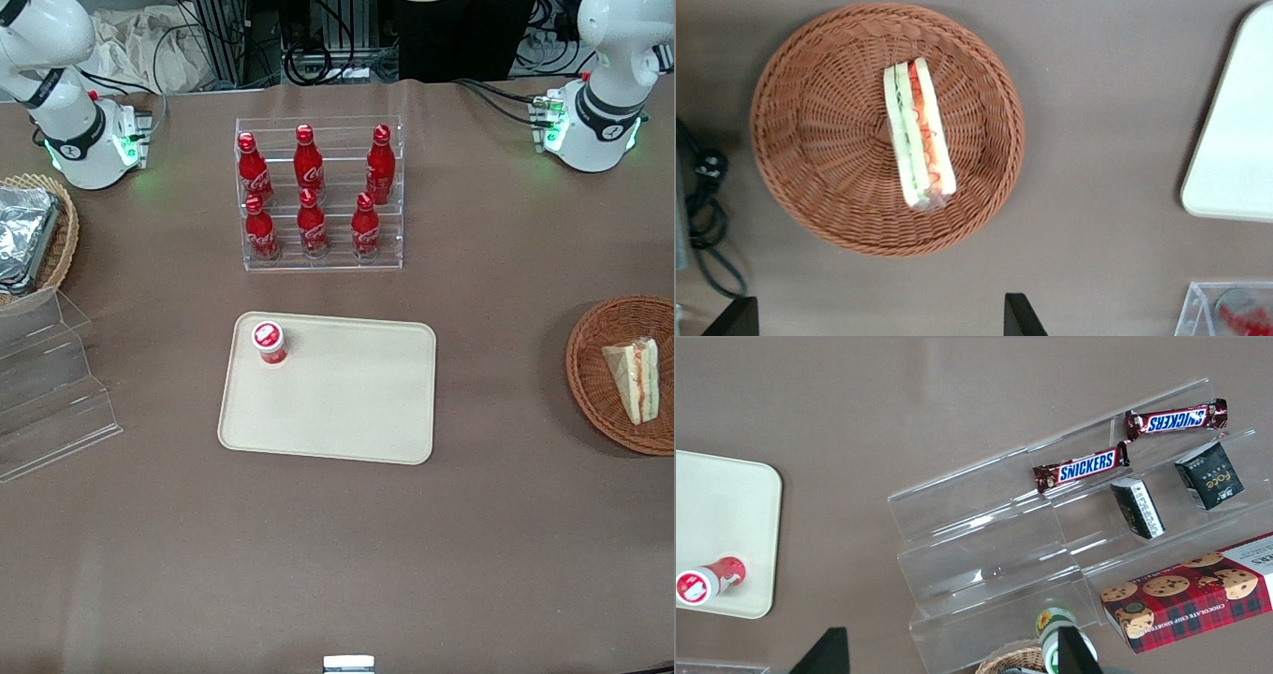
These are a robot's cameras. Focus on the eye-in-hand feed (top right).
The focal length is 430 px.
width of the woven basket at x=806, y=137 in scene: 28.6 centimeters
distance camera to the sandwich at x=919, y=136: 41.0 centimeters
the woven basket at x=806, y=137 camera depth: 49.5 centimeters
